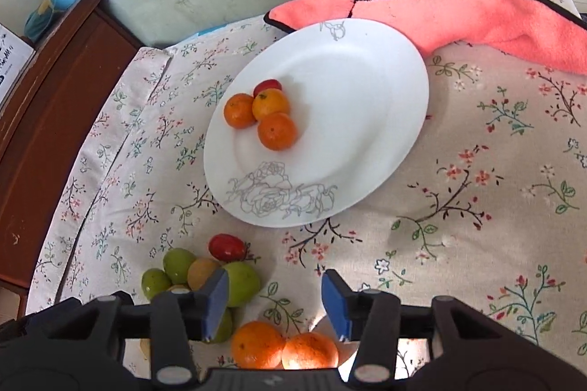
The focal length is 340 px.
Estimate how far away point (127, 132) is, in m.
0.451
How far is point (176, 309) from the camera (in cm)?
8.4
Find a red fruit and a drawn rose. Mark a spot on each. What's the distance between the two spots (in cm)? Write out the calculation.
Red fruit: at (268, 85), depth ≈ 28.5 cm
Drawn rose: at (268, 194), depth ≈ 24.9 cm
Offset across the image ≈ 9.7 cm
Depth offset = 28.5 - 24.9 = 3.6 cm
Distance = √(offset across the image² + depth offset²) = √(9.7² + 3.6²) = 10.3 cm
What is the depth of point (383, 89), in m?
0.233
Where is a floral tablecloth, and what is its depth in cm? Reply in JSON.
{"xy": [479, 183], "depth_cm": 18.1}
